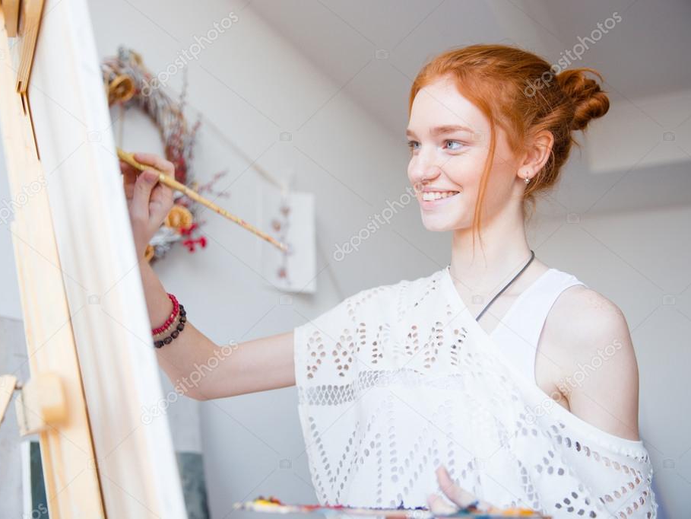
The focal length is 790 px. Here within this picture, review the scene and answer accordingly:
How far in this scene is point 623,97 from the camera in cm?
282

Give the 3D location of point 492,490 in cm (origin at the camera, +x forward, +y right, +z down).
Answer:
(115, 21, 33)

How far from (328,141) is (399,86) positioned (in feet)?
1.07

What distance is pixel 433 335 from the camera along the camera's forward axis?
4.43 ft

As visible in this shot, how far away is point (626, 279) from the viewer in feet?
10.6

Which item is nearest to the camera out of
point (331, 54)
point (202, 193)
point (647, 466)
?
point (647, 466)

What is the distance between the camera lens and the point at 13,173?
1036 millimetres

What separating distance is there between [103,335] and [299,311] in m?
1.89

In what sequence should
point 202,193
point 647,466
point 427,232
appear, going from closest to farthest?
point 647,466, point 202,193, point 427,232

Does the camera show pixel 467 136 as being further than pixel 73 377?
Yes

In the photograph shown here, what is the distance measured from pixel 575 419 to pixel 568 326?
148 mm

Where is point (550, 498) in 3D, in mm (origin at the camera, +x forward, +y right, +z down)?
(1150, 297, 345)

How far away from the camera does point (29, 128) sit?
1047mm

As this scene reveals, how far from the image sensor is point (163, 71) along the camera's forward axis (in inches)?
89.1

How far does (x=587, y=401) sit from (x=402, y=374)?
11.8 inches

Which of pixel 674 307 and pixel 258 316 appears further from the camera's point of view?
pixel 674 307

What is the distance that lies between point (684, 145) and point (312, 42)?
1.33 metres

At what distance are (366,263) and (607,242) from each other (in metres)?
1.02

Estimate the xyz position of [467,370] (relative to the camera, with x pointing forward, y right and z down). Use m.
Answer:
(1.27, 0.20, 0.18)

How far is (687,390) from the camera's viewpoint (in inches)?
122

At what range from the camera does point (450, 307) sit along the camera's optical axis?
1374 millimetres

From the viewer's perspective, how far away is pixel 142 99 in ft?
6.87

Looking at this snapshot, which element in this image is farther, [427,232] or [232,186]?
[427,232]
